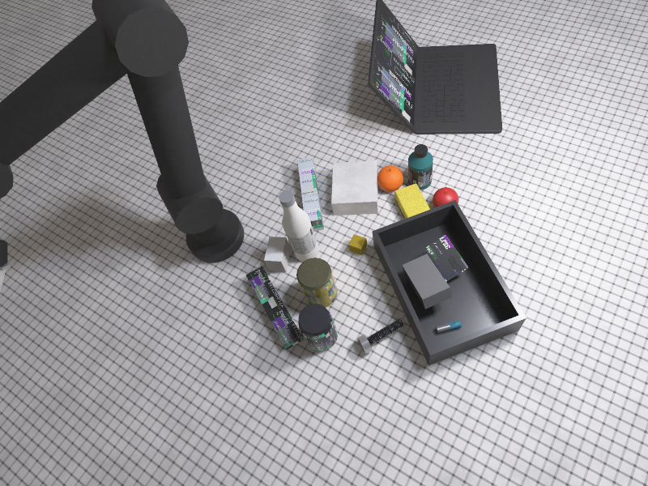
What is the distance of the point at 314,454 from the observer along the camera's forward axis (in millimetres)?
939

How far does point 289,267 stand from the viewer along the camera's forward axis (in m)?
1.147

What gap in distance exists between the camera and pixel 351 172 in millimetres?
1189

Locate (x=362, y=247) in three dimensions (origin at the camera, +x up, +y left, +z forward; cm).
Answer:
(-1.0, -8.8, 111.3)

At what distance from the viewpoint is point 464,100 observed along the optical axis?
130.0 cm

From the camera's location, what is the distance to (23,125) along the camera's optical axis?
79.3cm

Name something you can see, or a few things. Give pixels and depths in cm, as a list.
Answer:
- jar (317, 327): 94.9 cm
- card (446, 257): 104.4 cm
- box (355, 188): 116.4 cm
- block (277, 253): 110.6 cm

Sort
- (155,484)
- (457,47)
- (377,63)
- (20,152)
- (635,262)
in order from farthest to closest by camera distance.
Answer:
(457,47) > (377,63) > (635,262) > (155,484) > (20,152)

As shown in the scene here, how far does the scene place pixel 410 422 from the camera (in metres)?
0.941

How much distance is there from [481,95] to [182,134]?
0.824 meters

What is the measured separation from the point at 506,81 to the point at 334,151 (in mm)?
513

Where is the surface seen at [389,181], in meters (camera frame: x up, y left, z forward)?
(0.149, -0.157, 1.163)

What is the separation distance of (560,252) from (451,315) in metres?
0.284

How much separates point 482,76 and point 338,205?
0.574 meters

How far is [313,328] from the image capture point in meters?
0.949

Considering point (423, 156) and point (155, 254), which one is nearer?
point (423, 156)

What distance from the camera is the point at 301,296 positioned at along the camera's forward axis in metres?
1.106

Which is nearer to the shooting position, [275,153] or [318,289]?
[318,289]
